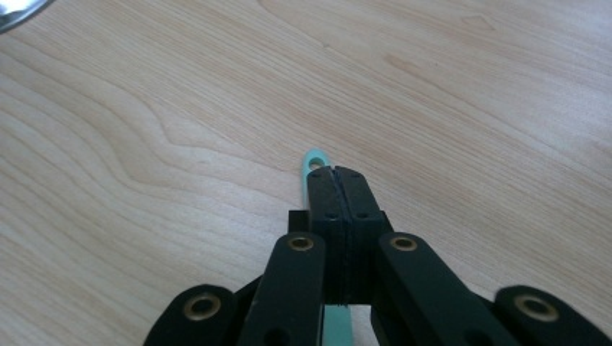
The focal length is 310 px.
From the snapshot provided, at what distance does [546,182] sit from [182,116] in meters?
0.185

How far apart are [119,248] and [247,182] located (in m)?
0.061

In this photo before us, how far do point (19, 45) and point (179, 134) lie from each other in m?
0.116

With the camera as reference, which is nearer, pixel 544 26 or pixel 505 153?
pixel 505 153

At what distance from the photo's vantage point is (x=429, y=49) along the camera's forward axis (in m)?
0.185

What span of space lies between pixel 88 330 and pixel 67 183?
6.7 centimetres

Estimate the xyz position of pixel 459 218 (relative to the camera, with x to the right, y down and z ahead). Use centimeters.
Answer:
(7.1, 2.1, 14.3)

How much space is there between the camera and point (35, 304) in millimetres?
124

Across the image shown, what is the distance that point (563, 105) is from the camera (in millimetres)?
171

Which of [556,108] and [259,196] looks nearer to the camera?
[259,196]

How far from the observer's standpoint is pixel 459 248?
0.138m

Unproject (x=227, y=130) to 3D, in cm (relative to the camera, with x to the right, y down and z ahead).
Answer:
(-4.0, -2.1, 15.9)

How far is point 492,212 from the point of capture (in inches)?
5.70

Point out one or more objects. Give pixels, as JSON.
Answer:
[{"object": "teal handle", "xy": [313, 160]}]

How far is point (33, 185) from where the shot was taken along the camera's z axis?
144mm

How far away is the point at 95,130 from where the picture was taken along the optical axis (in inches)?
6.18

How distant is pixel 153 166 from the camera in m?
0.150

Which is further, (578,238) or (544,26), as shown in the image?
(544,26)
